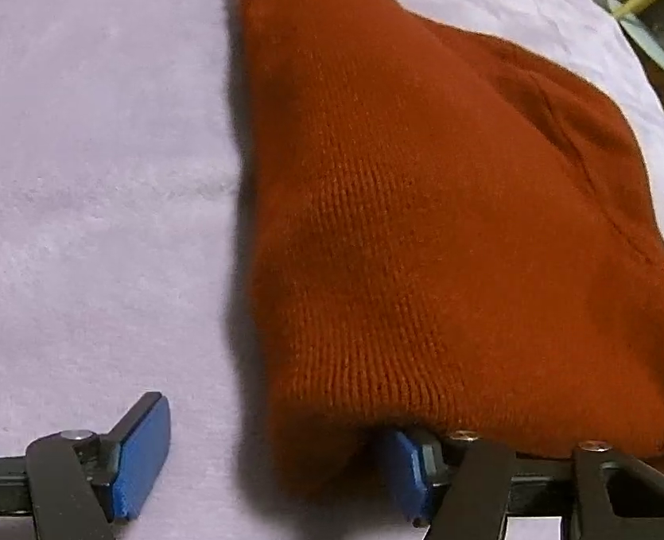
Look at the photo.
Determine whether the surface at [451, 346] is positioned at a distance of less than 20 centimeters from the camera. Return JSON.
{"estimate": true}
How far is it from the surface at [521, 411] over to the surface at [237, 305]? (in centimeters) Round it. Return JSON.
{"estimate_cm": 10}
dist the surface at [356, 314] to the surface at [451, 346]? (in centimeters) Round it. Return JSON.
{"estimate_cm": 3}
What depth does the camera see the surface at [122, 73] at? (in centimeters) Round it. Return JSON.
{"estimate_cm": 23}
